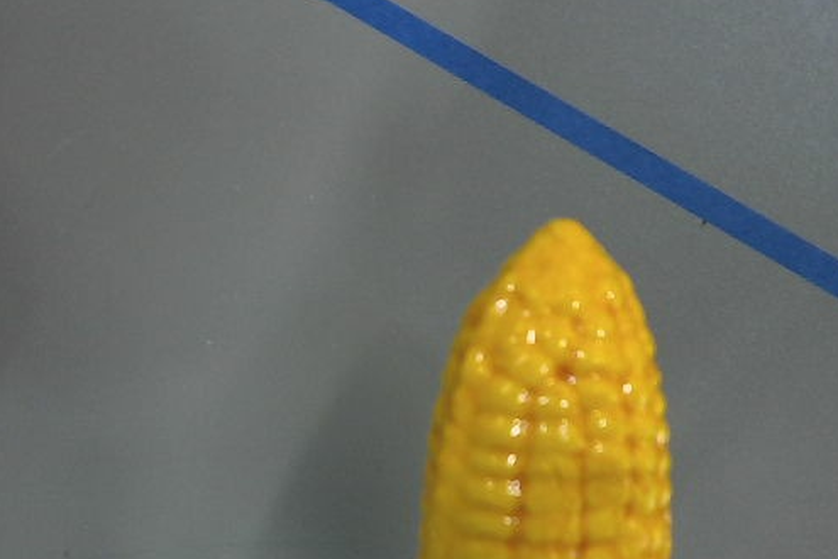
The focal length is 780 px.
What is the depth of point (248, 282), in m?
0.270
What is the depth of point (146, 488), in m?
0.281
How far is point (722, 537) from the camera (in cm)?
25.2
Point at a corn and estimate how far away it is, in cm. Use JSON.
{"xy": [545, 542], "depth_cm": 12.0}
